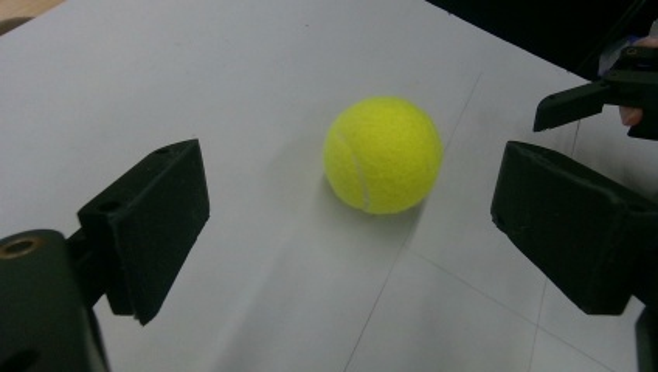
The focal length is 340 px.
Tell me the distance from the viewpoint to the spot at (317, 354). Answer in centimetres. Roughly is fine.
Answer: Looks like 17 cm.
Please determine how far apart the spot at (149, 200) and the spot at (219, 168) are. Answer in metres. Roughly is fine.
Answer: Estimated: 0.14 m.
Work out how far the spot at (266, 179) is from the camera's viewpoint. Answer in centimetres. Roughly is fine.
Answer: Approximately 21 cm.
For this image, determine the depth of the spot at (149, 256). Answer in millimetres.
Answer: Close to 70 mm.
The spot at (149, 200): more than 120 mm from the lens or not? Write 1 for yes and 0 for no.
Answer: 0
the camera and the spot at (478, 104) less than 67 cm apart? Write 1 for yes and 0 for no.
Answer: 1
